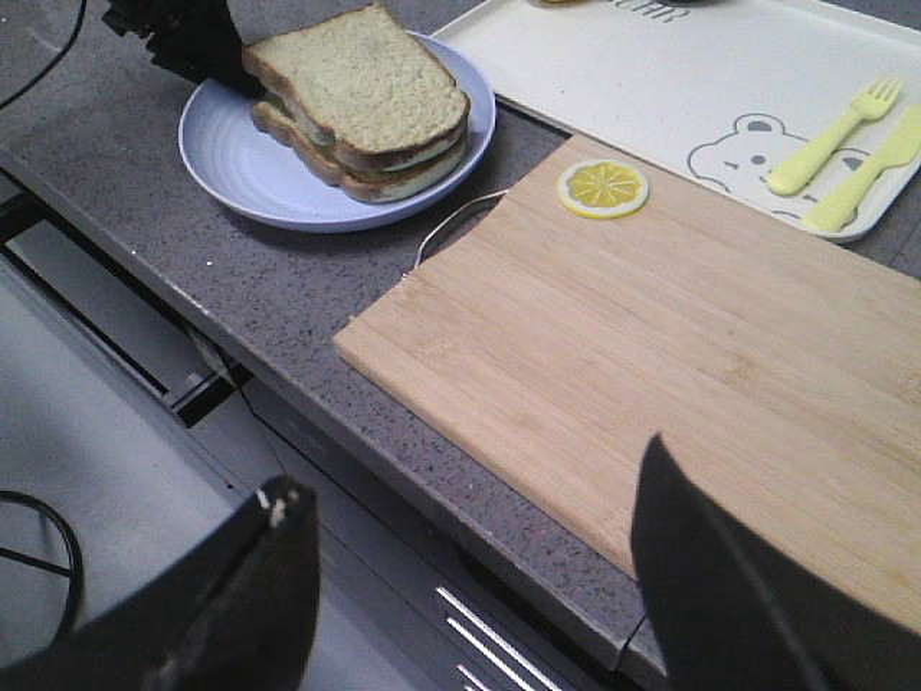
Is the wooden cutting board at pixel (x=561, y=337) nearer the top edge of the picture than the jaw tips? Yes.
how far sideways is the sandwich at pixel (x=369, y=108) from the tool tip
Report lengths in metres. Best guess: 0.064 metres left.
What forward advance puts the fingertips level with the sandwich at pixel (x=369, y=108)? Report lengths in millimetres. 398 millimetres along the approach axis.
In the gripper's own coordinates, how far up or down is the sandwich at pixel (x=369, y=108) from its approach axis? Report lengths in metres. It's 0.042 metres up in the gripper's frame.
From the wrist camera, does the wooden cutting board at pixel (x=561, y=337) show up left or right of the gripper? Confirmed: right.
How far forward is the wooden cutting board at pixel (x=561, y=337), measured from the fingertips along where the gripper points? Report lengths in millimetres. Estimated 267 millimetres.
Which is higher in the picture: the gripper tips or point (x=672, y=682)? The gripper tips are higher in the picture.
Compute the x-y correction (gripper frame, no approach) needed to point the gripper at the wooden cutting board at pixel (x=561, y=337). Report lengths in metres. Move 0.054 metres right and 0.071 metres down.
